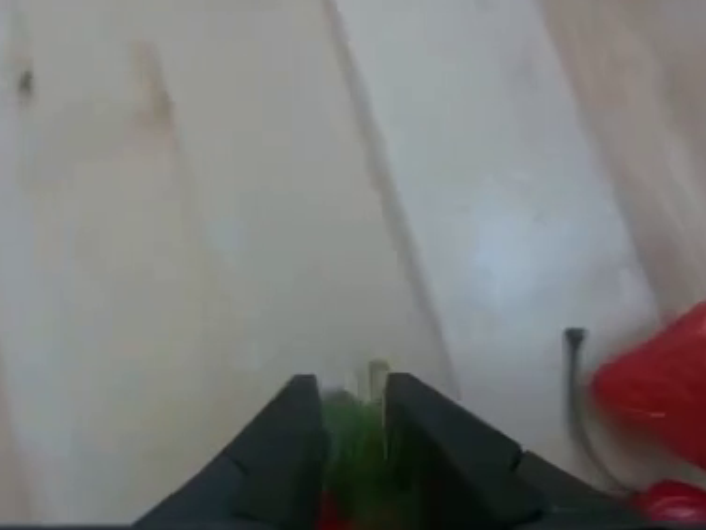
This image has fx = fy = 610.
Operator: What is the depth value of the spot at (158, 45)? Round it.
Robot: Approximately 15 centimetres.
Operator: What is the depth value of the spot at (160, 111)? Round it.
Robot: Approximately 14 centimetres.
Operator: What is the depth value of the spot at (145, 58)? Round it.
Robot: Approximately 14 centimetres.
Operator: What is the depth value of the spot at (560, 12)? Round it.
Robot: Approximately 15 centimetres.
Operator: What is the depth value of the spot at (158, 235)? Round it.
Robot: Approximately 13 centimetres.
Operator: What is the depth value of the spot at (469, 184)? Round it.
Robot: Approximately 14 centimetres.
